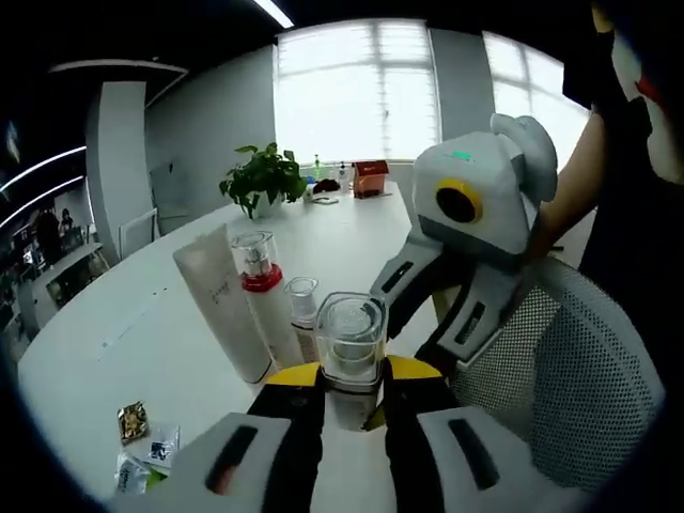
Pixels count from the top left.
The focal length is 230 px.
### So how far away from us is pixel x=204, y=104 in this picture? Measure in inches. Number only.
78.7

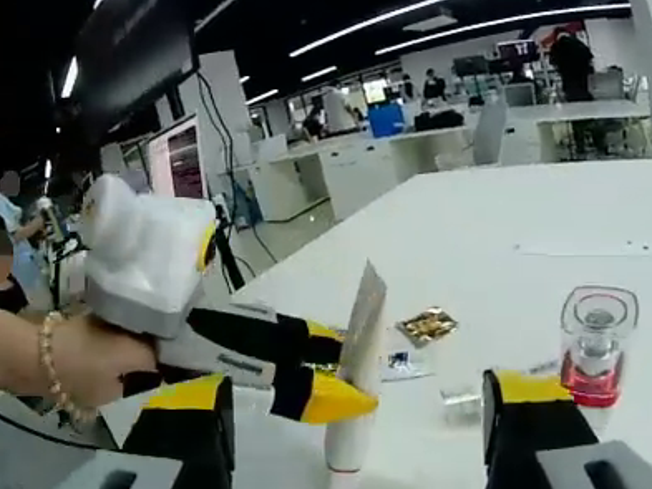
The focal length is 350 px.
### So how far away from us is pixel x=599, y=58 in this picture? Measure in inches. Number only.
151.9

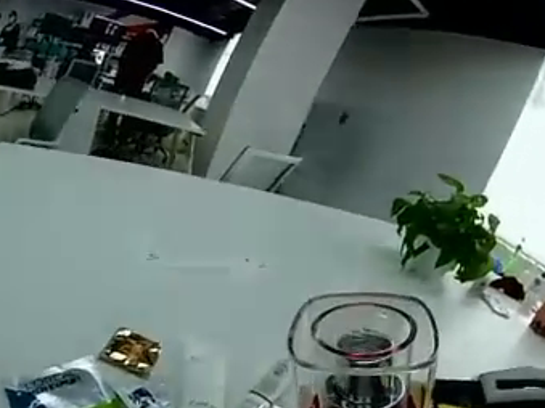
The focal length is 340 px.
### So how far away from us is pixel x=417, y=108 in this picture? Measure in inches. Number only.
113.0

